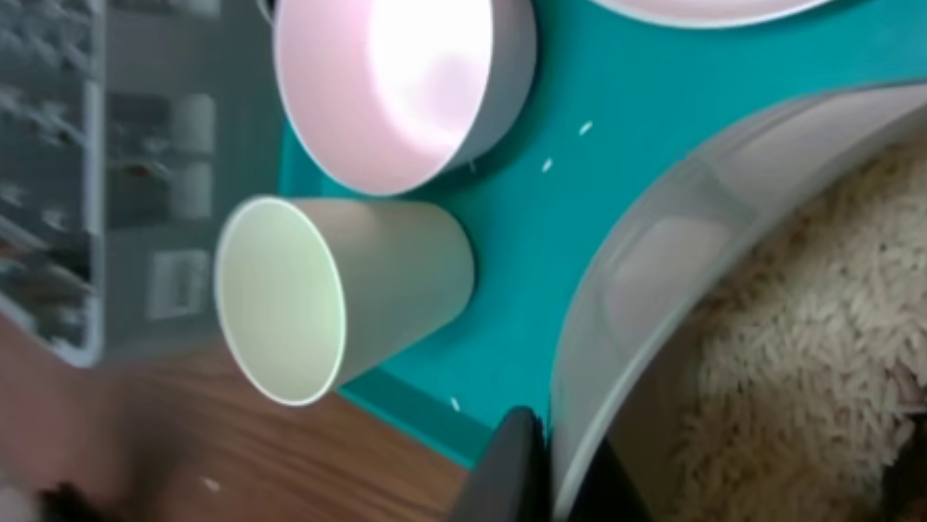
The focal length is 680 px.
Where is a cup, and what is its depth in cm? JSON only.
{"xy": [341, 271], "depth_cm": 23.2}
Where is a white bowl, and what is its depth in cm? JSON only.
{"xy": [402, 1], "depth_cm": 29.6}
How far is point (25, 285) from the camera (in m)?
0.36
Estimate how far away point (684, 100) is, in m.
0.24
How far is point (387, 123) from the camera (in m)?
0.29
